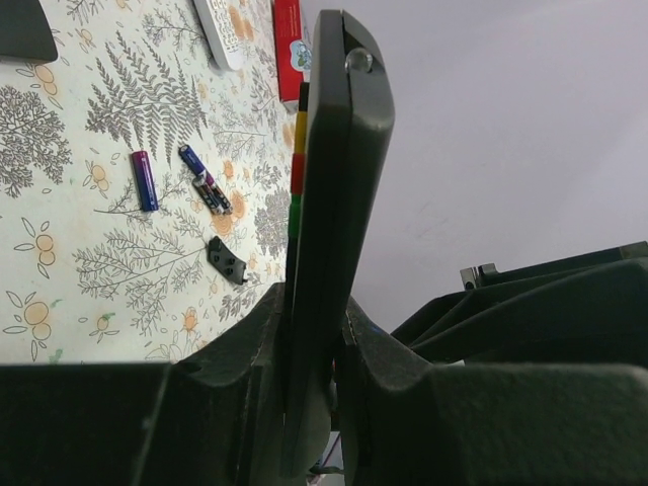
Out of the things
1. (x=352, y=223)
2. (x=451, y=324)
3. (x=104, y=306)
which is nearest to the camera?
(x=352, y=223)

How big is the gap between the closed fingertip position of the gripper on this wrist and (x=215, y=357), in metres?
0.072

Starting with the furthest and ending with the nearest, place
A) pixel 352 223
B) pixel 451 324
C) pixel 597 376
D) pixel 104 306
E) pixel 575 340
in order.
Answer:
1. pixel 104 306
2. pixel 451 324
3. pixel 575 340
4. pixel 352 223
5. pixel 597 376

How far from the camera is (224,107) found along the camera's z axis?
0.430 m

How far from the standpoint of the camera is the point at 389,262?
0.777 m

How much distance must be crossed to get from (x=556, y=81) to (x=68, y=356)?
782mm

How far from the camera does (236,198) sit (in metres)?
0.430

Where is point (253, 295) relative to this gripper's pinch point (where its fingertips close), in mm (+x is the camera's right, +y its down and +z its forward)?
(-68, 36, 293)

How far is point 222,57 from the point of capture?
405 mm

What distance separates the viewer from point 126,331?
253 mm

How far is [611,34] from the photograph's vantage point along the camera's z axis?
637mm

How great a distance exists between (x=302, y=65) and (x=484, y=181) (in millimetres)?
378

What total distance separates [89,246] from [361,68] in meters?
0.219

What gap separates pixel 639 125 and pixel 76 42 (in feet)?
2.593

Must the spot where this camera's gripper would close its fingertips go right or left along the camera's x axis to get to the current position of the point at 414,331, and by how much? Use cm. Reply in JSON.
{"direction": "right", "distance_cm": 5.0}

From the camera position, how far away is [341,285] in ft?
0.265

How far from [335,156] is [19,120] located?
214 millimetres

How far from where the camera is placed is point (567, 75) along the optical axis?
0.659m

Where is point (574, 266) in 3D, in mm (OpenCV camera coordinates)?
(109, 8, 166)

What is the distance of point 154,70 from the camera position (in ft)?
1.042

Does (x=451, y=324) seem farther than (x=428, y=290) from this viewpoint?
No

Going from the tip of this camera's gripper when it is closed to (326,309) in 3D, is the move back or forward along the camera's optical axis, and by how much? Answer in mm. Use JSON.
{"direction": "back", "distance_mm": 64}

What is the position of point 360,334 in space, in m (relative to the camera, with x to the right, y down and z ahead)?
(0.011, 0.021, 0.095)

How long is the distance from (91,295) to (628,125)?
80.1 cm

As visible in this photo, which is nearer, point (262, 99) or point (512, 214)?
point (262, 99)

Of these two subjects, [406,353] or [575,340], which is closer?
[406,353]

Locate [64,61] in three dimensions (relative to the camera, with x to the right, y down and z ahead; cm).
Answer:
(-15.0, -11.0, 23.3)
